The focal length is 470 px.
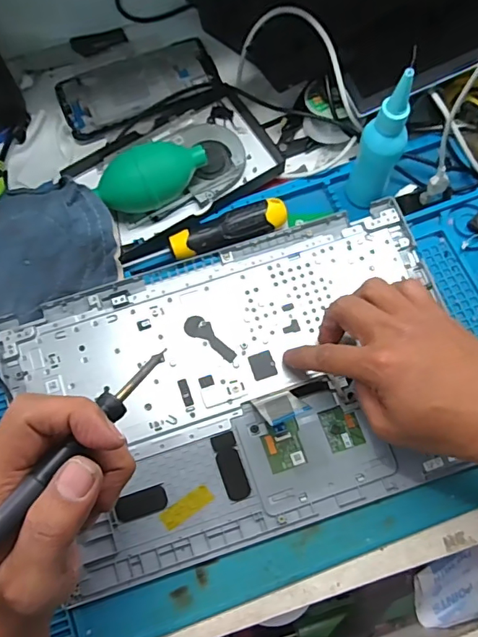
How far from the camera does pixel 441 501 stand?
0.350m

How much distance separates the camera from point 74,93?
1.676 feet

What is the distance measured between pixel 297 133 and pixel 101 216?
211 mm

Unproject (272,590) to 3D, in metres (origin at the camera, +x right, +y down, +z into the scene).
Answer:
(0.025, 0.206, 0.329)

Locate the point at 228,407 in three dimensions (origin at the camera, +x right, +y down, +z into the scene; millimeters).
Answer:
(-9, 74, 375)

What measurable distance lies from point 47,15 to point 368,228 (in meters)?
0.379

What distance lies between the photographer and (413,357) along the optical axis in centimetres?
29.2

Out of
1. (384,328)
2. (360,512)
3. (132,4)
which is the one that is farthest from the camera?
(132,4)

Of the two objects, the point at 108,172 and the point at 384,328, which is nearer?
the point at 384,328

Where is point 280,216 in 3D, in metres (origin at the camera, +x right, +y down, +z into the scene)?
(0.036, -0.084, 0.431)

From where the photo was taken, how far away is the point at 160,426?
368 mm

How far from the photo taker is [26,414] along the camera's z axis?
0.685 ft

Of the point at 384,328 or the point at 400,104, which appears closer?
the point at 384,328

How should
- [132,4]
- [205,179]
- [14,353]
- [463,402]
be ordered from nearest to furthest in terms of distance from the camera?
[463,402]
[14,353]
[205,179]
[132,4]

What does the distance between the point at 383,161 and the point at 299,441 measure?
0.237 m

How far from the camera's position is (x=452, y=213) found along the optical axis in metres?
0.453

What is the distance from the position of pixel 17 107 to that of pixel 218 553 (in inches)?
18.44

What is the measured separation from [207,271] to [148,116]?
0.174m

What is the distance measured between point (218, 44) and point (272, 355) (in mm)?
343

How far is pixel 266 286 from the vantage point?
0.412m

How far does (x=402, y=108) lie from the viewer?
0.371 meters

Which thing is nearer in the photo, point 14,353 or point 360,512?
point 360,512

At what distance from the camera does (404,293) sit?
34.2cm
